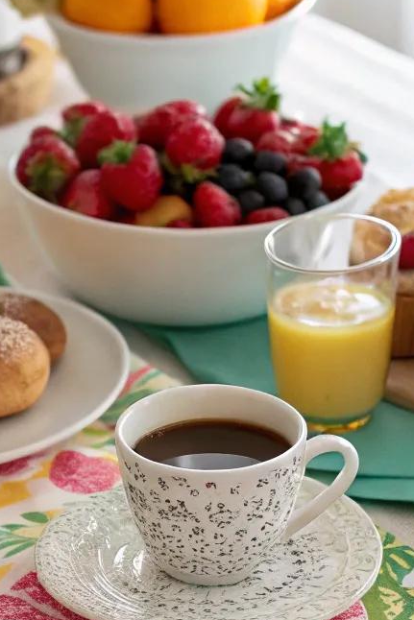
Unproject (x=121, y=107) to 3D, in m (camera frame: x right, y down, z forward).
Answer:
(-0.07, -0.17, 1.39)

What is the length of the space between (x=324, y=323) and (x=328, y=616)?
245 mm

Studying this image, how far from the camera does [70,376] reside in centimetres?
104

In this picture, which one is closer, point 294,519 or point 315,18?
point 294,519

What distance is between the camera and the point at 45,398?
1.01 m

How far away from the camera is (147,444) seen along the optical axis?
0.84 meters

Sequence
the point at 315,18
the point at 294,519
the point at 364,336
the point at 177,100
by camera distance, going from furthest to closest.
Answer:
the point at 315,18 > the point at 177,100 > the point at 364,336 > the point at 294,519

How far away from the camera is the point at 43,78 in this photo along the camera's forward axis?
4.90 feet

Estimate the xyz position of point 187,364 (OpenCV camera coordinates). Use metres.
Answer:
(-0.01, 0.04, 1.10)

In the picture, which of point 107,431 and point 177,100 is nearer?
point 107,431

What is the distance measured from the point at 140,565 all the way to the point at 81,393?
20 centimetres

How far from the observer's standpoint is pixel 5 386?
97 cm

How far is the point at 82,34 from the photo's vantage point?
4.44 ft

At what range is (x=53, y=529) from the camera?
864 mm

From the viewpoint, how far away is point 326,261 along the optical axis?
1.09m

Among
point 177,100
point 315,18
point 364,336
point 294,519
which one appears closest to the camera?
point 294,519

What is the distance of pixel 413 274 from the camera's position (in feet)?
3.50

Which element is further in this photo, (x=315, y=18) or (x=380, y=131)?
(x=315, y=18)

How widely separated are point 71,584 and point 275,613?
4.0 inches

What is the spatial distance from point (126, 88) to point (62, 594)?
25.6 inches

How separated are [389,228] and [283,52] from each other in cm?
43

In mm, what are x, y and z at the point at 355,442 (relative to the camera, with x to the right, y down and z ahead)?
(88, 78, 996)

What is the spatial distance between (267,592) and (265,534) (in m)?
0.03
